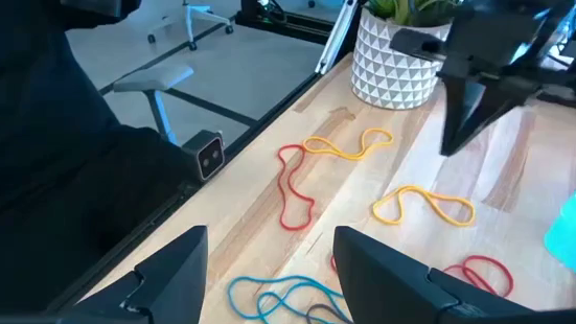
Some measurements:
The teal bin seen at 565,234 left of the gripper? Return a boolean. False
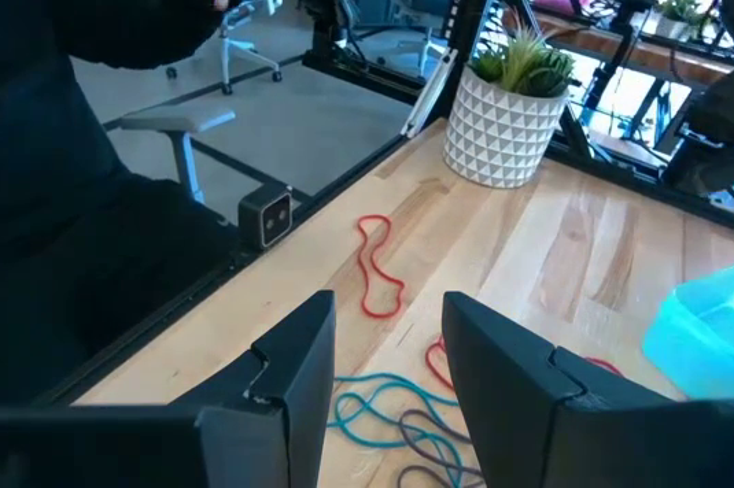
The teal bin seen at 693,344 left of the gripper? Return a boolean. False
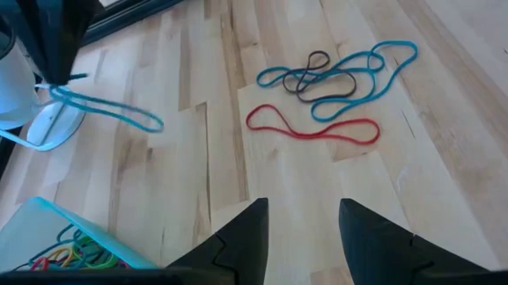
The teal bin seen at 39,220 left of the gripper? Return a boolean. True
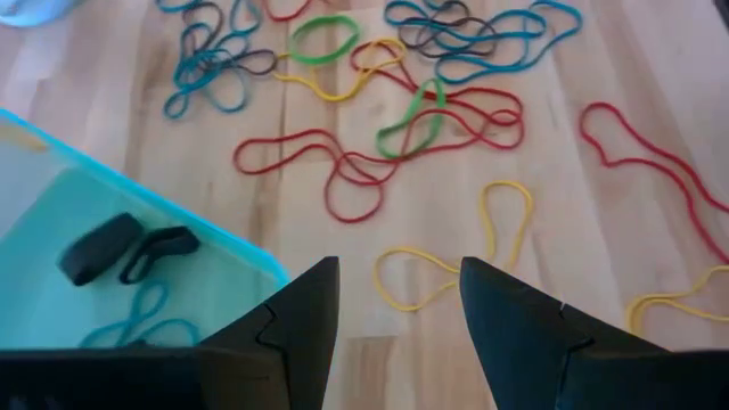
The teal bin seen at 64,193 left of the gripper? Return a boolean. True
